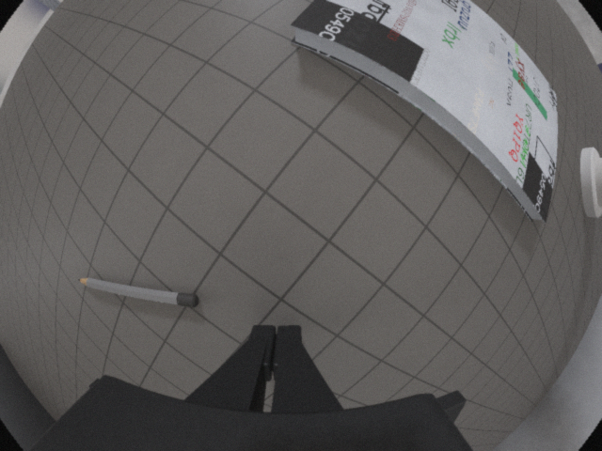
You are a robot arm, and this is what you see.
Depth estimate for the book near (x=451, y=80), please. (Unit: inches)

3.1 inches

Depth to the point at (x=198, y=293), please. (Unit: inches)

4.1 inches

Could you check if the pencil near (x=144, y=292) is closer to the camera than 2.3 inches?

no

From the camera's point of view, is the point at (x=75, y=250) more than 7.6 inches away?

no

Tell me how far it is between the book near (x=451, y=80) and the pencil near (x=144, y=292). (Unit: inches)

7.8 inches

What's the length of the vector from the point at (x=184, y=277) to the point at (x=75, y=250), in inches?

4.0 inches

